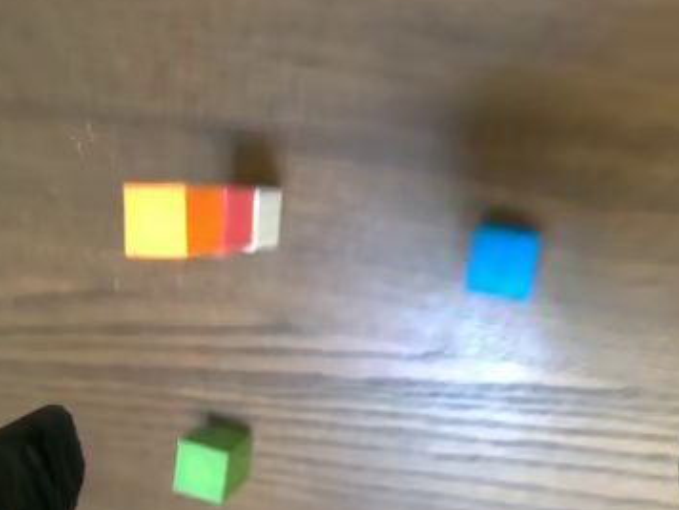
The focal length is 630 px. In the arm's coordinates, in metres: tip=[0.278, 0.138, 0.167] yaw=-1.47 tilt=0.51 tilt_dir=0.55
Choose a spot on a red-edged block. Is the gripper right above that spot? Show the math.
Red-edged block: at (241, 197)
Going straight down, the gripper lands at: (485, 302)
Error right in the image ≈ -0.098 m
Error up in the image ≈ 0.043 m
Image right, in the arm's axes = (cos(yaw), sin(yaw)) = (cos(-1.47), sin(-1.47)) = (0.101, -0.995)
Image up, in the arm's axes = (-sin(yaw), cos(yaw)) = (0.995, 0.101)
Move = error right · image right + error up · image up = -0.098 · (0.101, -0.995) + 0.043 · (0.995, 0.101) = (0.033, 0.102) m
Goal = tip + move = (0.278, 0.138) + (0.033, 0.102) = (0.311, 0.240) m
Distance to move = √(0.033² + 0.102²) = 0.107 m
Lined up (within 0.02 m)? 0.107 ≥ 0.02, so no
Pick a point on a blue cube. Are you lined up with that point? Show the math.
Blue cube: at (504, 260)
Going straight down, the gripper lands at: (485, 302)
Error right in the image ≈ 0.010 m
Error up in the image ≈ 0.020 m
Image right, in the arm's axes = (cos(yaw), sin(yaw)) = (cos(-1.47), sin(-1.47)) = (0.101, -0.995)
Image up, in the arm's axes = (-sin(yaw), cos(yaw)) = (0.995, 0.101)
Move = error right · image right + error up · image up = 0.010 · (0.101, -0.995) + 0.020 · (0.995, 0.101) = (0.021, -0.008) m
Goal = tip + move = (0.278, 0.138) + (0.021, -0.008) = (0.299, 0.130) m
Distance to move = √(0.021² + (-0.008)²) = 0.022 m
Lined up (within 0.02 m)? 0.022 ≥ 0.02, so no
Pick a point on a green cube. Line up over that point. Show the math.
Green cube: at (216, 449)
Going straight down, the gripper lands at: (485, 302)
Error right in the image ≈ -0.119 m
Error up in the image ≈ -0.072 m
Image right, in the arm's axes = (cos(yaw), sin(yaw)) = (cos(-1.47), sin(-1.47)) = (0.101, -0.995)
Image up, in the arm's axes = (-sin(yaw), cos(yaw)) = (0.995, 0.101)
Move = error right · image right + error up · image up = -0.119 · (0.101, -0.995) + (-0.072) · (0.995, 0.101) = (-0.084, 0.111) m
Goal = tip + move = (0.278, 0.138) + (-0.084, 0.111) = (0.194, 0.249) m
Distance to move = √((-0.084)² + 0.111²) = 0.139 m
Lined up before moving (within 0.02 m)? 0.139 ≥ 0.02, so no
